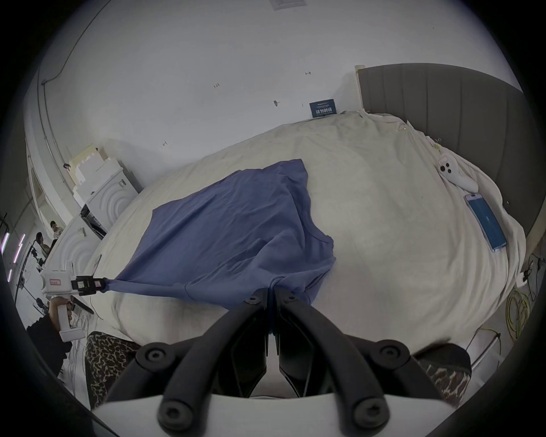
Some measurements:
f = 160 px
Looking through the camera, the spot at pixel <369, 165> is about 358 millimetres away.
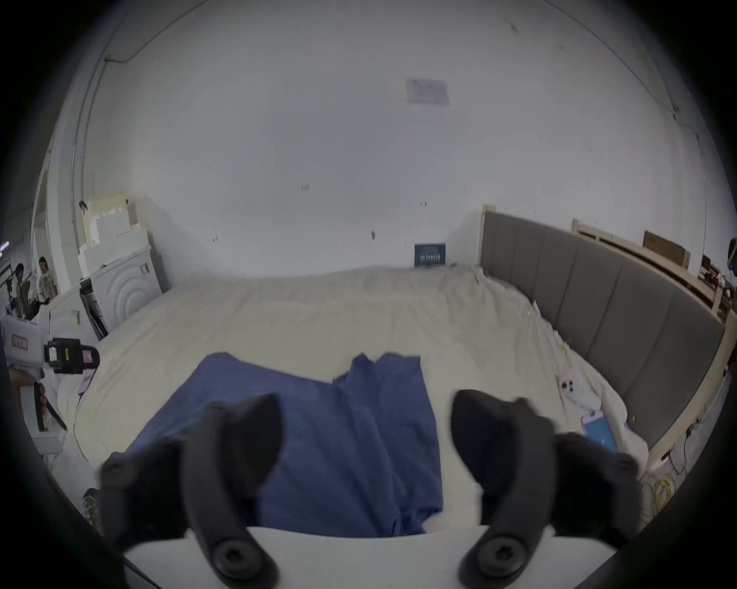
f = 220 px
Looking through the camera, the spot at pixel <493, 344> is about 505 millimetres away.
